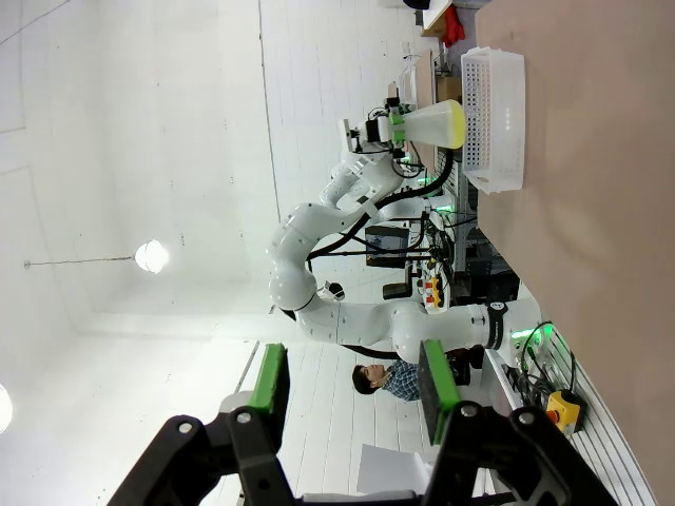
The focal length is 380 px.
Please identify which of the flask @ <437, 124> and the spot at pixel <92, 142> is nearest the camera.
The closer one is the flask @ <437, 124>.
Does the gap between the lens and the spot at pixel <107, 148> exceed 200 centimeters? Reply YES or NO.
YES
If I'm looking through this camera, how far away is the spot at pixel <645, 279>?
The depth is 32.3 centimeters.
